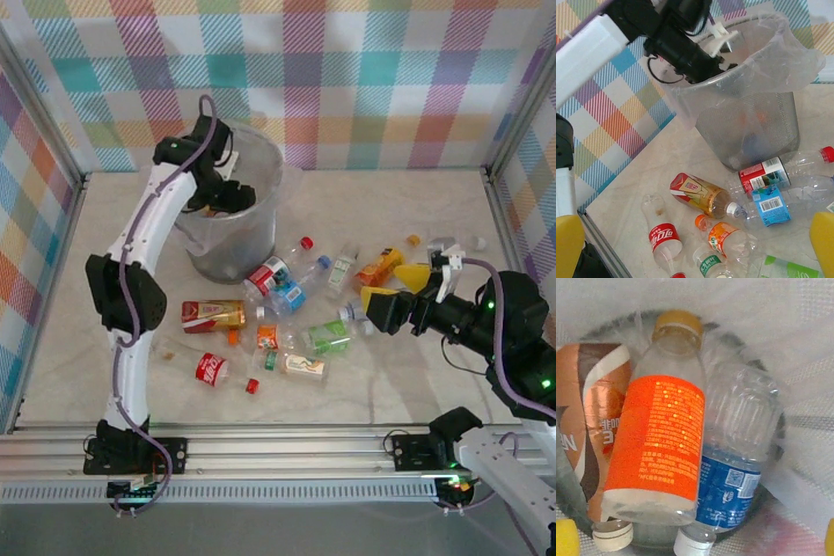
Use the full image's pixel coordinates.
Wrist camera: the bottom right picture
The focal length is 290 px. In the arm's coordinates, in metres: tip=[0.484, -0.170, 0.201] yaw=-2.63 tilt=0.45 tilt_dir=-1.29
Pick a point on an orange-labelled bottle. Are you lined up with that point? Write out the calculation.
Orange-labelled bottle: at (657, 438)
Spot straight below the gripper: (686, 483)
Offset right in the image ≈ -0.016 m
Offset up in the image ≈ 0.026 m
Image right, in the arm's axes = (cos(yaw), sin(yaw)) = (cos(-2.63), sin(-2.63)) = (-0.872, -0.490)
Image up, in the arm's axes = (-sin(yaw), cos(yaw)) = (0.490, -0.872)
Move = offset right · image right + offset up · image up = -0.016 · (-0.872, -0.490) + 0.026 · (0.490, -0.872) = (0.027, -0.015) m
Goal = tip + move = (0.484, -0.170) + (0.027, -0.015) = (0.511, -0.185) m
Distance to move = √(0.027² + (-0.015)²) = 0.031 m
Lined up (within 0.02 m)? 0.031 ≥ 0.02, so no
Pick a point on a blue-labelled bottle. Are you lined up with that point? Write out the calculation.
Blue-labelled bottle: at (729, 471)
Spot straight below the gripper: (686, 483)
Offset right in the image ≈ 0.034 m
Offset up in the image ≈ -0.001 m
Image right, in the arm's axes = (cos(yaw), sin(yaw)) = (cos(-2.63), sin(-2.63)) = (-0.872, -0.490)
Image up, in the arm's axes = (-sin(yaw), cos(yaw)) = (0.490, -0.872)
Move = offset right · image right + offset up · image up = 0.034 · (-0.872, -0.490) + (-0.001) · (0.490, -0.872) = (-0.030, -0.016) m
Goal = tip + move = (0.484, -0.170) + (-0.030, -0.016) = (0.454, -0.186) m
Distance to move = √((-0.030)² + (-0.016)²) = 0.034 m
Lined up (within 0.02 m)? 0.034 ≥ 0.02, so no
